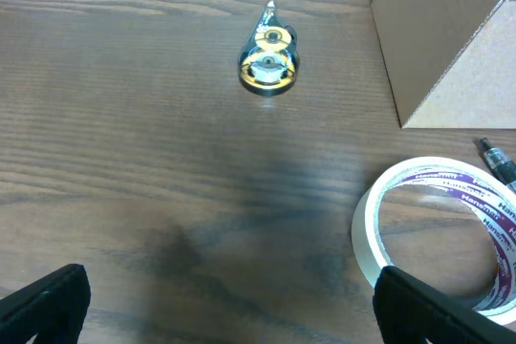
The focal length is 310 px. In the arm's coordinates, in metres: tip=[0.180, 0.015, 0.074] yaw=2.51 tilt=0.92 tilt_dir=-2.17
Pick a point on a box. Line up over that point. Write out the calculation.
Box: pixel (457, 42)
Spot straight below the gripper: (233, 302)
Error right in the image ≈ 0.116 m
Error up in the image ≈ 0.119 m
Image right, in the arm's axes = (cos(yaw), sin(yaw)) = (cos(2.51), sin(2.51)) = (-0.807, 0.590)
Image up, in the arm's axes = (-sin(yaw), cos(yaw)) = (-0.590, -0.807)
Move = error right * image right + error up * image up = 0.116 * (-0.807, 0.590) + 0.119 * (-0.590, -0.807) = (-0.164, -0.028) m
Goal = tip + move = (0.180, 0.015) + (-0.164, -0.028) = (0.016, -0.013) m
Distance to move = sqrt((-0.164)^2 + (-0.028)^2) = 0.166 m
Lined up before moving (within 0.02 m)? 0.166 >= 0.02, so no
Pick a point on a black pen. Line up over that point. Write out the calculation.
Black pen: pixel (507, 172)
Spot straight below the gripper: (233, 302)
Error right in the image ≈ 0.173 m
Error up in the image ≈ 0.076 m
Image right, in the arm's axes = (cos(yaw), sin(yaw)) = (cos(2.51), sin(2.51)) = (-0.807, 0.590)
Image up, in the arm's axes = (-sin(yaw), cos(yaw)) = (-0.590, -0.807)
Move = error right * image right + error up * image up = 0.173 * (-0.807, 0.590) + 0.076 * (-0.590, -0.807) = (-0.184, 0.041) m
Goal = tip + move = (0.180, 0.015) + (-0.184, 0.041) = (-0.004, 0.056) m
Distance to move = sqrt((-0.184)^2 + 0.041^2) = 0.189 m
Lined up before moving (within 0.02 m)? 0.189 >= 0.02, so no
